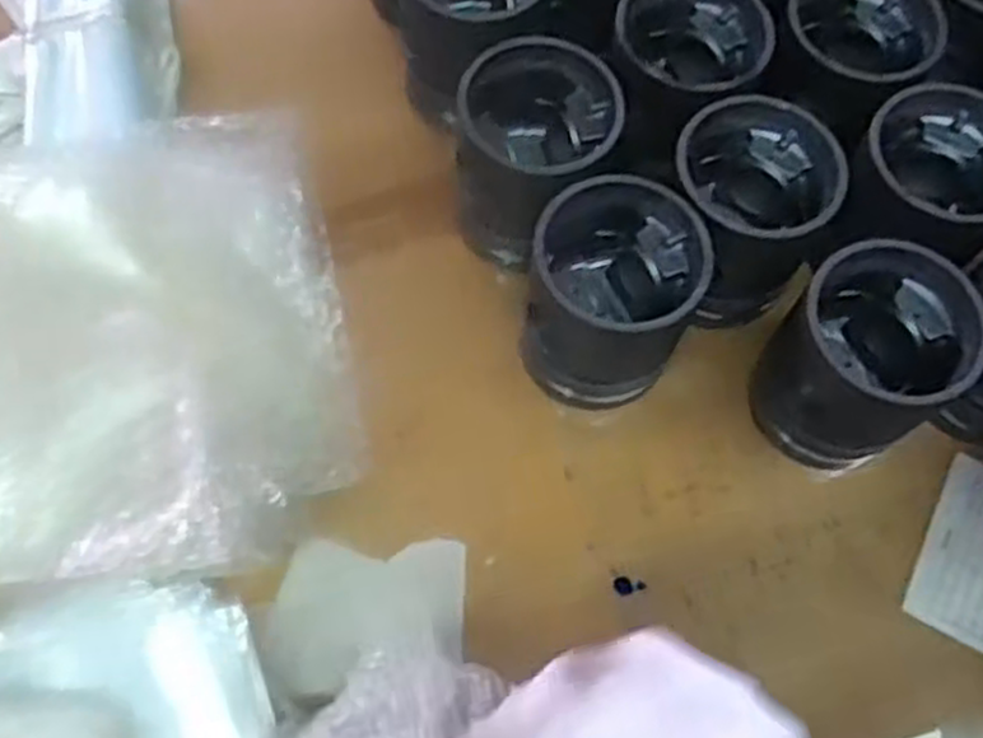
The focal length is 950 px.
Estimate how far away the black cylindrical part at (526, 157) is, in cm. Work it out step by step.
Endpoints: (522, 37), (522, 268)
Physical span ≈ 13.8 cm
Apparent span = 268 − 37 = 231 px
Depth = focal length × physical span / apparent span = 950 × 13.8 / 231 = 56.8 cm
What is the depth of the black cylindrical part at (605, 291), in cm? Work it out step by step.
Endpoints: (615, 174), (615, 406)
Physical span ≈ 13.0 cm
Apparent span = 406 − 174 = 232 px
Depth = focal length × physical span / apparent span = 950 × 13.0 / 232 = 53.2 cm
